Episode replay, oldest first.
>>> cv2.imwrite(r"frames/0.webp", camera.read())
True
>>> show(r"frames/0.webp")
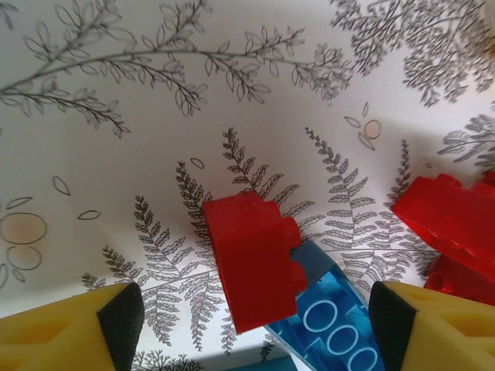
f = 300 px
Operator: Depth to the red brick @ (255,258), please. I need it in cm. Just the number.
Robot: 8.1
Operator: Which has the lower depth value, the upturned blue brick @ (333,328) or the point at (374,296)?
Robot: point at (374,296)
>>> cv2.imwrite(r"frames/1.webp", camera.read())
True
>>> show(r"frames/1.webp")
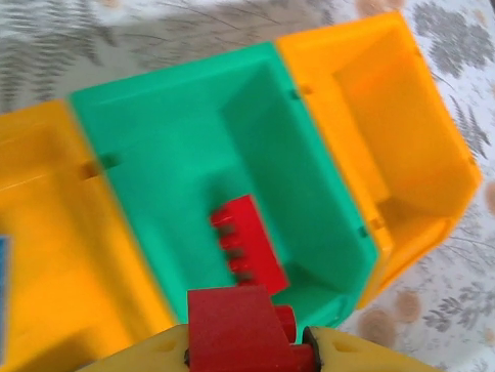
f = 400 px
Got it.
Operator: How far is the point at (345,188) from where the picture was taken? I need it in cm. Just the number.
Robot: 23.1
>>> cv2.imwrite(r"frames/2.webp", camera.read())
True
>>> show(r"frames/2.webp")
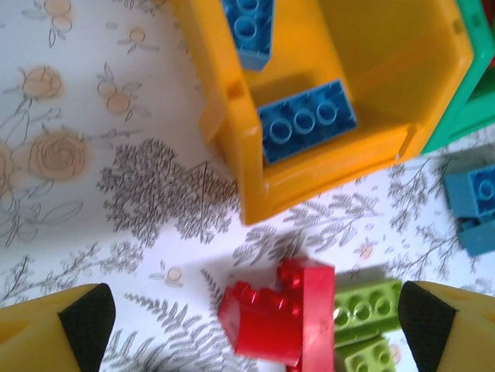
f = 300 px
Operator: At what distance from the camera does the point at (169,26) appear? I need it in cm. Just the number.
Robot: 18.1
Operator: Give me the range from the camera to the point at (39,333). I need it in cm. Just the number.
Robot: 6.4
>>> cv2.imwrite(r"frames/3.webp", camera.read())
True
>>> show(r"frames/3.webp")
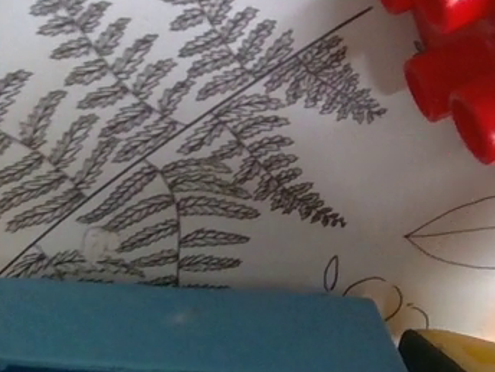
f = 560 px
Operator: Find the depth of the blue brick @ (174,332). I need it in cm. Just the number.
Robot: 8.6
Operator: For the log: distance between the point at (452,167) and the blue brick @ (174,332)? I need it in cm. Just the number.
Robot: 5.1
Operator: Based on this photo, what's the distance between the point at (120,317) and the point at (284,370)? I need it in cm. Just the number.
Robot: 2.6
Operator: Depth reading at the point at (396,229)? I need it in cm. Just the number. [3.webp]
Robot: 9.7
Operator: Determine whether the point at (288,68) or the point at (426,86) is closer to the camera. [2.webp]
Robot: point at (426,86)
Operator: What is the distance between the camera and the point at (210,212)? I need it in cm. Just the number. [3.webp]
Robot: 9.4
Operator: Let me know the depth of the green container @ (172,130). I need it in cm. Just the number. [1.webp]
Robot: 27.4
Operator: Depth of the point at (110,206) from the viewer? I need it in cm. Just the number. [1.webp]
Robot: 17.4
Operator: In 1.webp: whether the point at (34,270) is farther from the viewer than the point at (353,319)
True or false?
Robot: false
